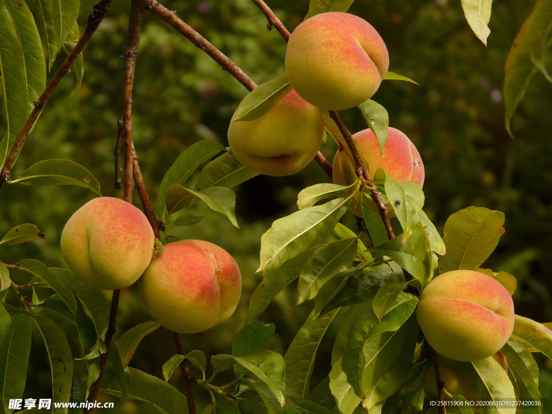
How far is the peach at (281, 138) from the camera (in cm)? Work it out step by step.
Endpoints: (235, 156), (321, 114)
Physical size ≈ 6.3 cm
Size in pixels = √((321 - 235)² + (156 - 114)²) = 96 px
Focal length ≈ 2550 px
Distance = focal length × physical size / size in pixels = 2550 × 6.3 / 96 = 167.3 cm
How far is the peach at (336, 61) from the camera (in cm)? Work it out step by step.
Endpoints: (285, 61), (389, 61)
Physical size ≈ 6.6 cm
Size in pixels = 389 - 285 = 104 px
Distance = focal length × physical size / size in pixels = 2550 × 6.6 / 104 = 161.8 cm
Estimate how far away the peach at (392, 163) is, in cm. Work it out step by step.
Endpoints: (334, 183), (414, 145)
Physical size ≈ 6.0 cm
Size in pixels = √((414 - 334)² + (183 - 145)²) = 89 px
Distance = focal length × physical size / size in pixels = 2550 × 6.0 / 89 = 171.9 cm
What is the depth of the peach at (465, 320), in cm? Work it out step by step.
Endpoints: (416, 315), (514, 315)
Physical size ≈ 6.4 cm
Size in pixels = 514 - 416 = 98 px
Distance = focal length × physical size / size in pixels = 2550 × 6.4 / 98 = 166.5 cm
